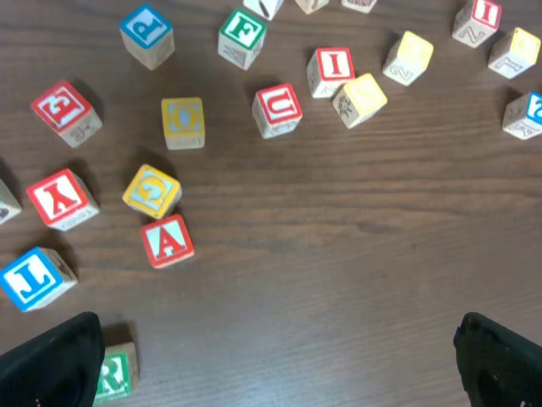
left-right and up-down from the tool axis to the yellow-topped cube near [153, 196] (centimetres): left 8.6 and down 3.6
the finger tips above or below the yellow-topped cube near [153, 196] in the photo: below
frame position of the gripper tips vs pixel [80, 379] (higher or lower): higher
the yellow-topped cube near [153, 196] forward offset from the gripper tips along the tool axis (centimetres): 16.2
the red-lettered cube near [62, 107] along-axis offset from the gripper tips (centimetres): 18.7
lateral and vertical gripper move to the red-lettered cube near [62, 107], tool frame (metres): left 0.149 and up 0.020
